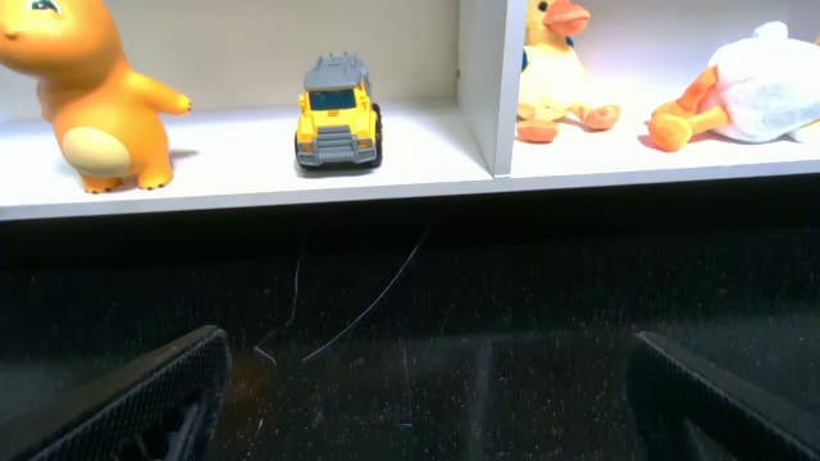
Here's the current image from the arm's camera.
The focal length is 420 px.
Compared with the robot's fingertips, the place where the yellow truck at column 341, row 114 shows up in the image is higher.
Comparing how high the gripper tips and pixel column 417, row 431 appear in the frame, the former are higher.
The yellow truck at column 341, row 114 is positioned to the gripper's left.
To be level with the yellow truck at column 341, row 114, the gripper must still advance 8.7 inches.
